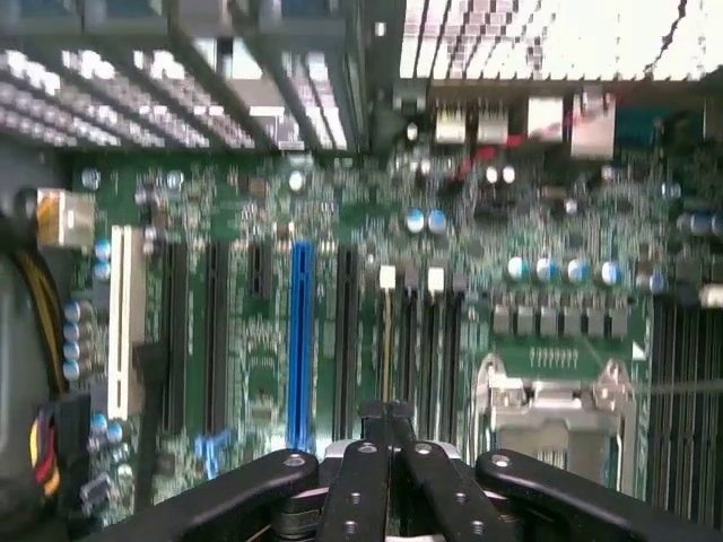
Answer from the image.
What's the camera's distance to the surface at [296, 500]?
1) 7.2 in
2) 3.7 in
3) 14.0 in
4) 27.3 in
2)
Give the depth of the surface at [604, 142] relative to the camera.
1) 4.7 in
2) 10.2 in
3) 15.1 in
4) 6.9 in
4)
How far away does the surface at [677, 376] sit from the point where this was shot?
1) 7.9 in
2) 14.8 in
1)
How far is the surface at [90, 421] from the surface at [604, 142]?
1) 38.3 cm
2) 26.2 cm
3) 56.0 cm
2)
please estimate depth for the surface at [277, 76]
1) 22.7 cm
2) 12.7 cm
2)
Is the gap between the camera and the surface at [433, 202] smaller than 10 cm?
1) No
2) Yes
1)
